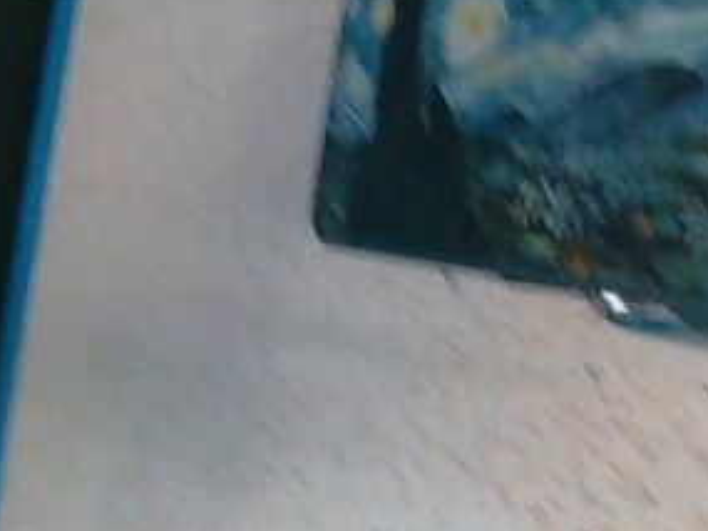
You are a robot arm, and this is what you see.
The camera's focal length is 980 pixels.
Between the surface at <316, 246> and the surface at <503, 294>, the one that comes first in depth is the surface at <503, 294>.
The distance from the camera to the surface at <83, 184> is 65.9 cm.
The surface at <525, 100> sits 22.1 cm from the camera.
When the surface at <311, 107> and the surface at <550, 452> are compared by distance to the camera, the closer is the surface at <550, 452>.
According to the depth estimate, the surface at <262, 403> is 43.7 cm from the camera.
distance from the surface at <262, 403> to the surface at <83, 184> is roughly 28.9 cm
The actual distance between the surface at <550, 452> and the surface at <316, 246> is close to 15.3 cm.
